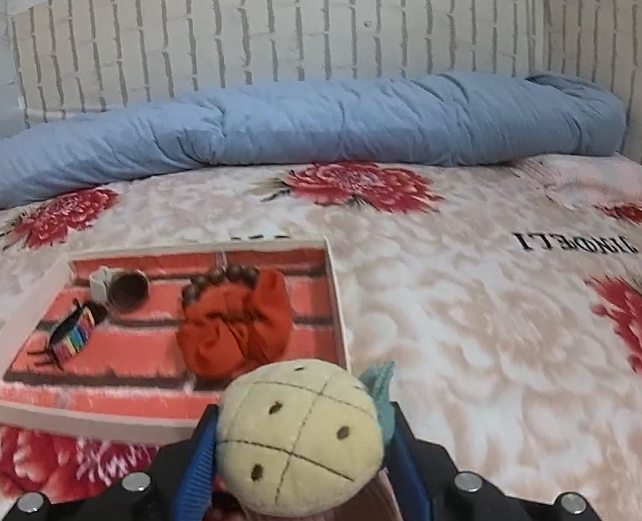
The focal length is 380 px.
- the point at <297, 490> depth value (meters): 0.081
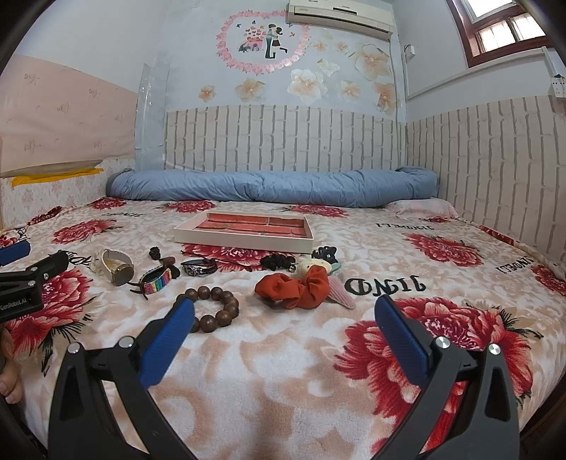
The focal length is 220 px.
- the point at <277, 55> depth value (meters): 1.214
